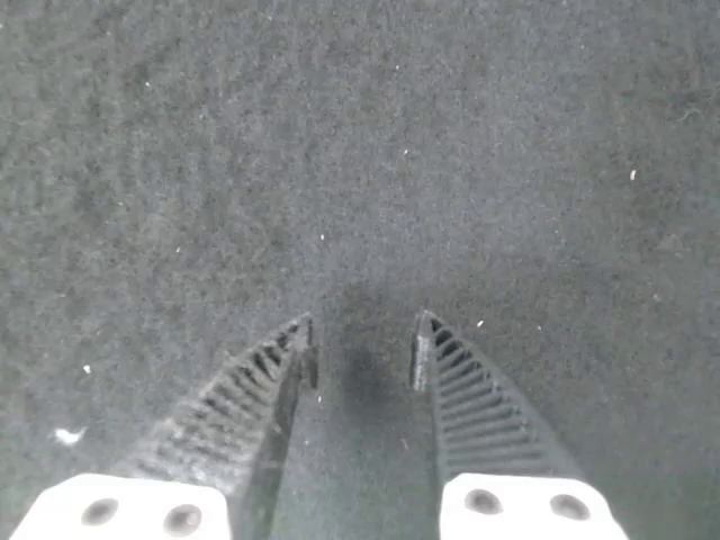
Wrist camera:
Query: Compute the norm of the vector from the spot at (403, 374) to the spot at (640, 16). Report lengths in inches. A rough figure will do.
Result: 5 inches
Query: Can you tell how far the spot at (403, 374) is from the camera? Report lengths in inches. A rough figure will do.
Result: 5 inches
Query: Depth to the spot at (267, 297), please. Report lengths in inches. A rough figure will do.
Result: 5 inches
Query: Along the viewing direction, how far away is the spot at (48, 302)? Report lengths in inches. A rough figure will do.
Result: 5 inches
